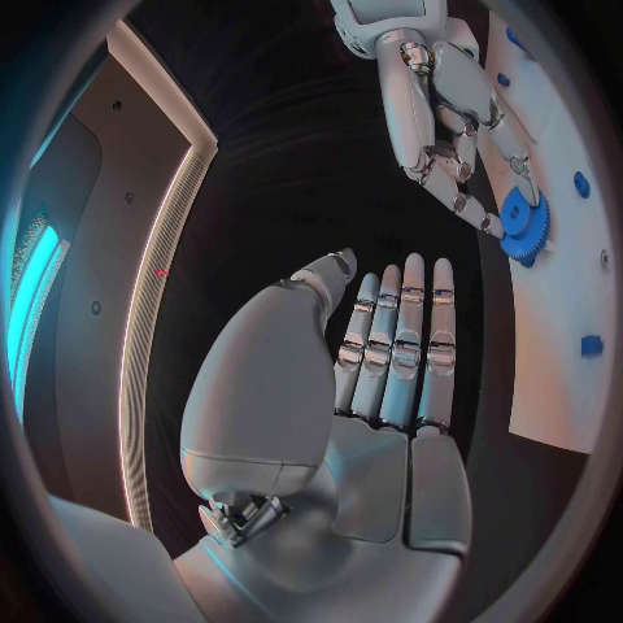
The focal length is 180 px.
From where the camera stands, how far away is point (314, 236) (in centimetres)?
70.0

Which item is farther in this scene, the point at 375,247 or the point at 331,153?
the point at 331,153

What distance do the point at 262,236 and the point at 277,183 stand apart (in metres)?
0.265

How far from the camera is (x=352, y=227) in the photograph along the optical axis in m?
0.656

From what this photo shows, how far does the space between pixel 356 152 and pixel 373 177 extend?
16.7 cm

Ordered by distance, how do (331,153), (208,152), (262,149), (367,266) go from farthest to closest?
1. (208,152)
2. (262,149)
3. (331,153)
4. (367,266)

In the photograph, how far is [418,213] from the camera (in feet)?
1.900

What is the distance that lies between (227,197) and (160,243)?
610 millimetres

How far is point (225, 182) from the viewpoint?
1014 mm

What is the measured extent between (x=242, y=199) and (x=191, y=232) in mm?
475

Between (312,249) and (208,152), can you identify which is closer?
(312,249)

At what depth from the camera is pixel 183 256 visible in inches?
39.89

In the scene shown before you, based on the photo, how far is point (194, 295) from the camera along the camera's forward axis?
89.2 cm

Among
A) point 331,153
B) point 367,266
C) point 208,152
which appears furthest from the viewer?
point 208,152

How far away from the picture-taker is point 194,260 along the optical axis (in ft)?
3.136

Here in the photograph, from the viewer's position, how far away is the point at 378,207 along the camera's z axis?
63.7 centimetres

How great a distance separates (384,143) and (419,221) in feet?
1.337

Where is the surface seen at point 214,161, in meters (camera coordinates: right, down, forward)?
(-0.841, -1.026, 1.160)

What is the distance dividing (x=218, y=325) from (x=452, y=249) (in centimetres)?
102.4

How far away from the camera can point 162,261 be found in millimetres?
1006

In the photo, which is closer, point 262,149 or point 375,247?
point 375,247

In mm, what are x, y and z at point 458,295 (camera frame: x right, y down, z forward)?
(491, -47, 484)

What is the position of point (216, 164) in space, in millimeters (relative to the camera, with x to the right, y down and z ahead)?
(-807, -980, 1138)
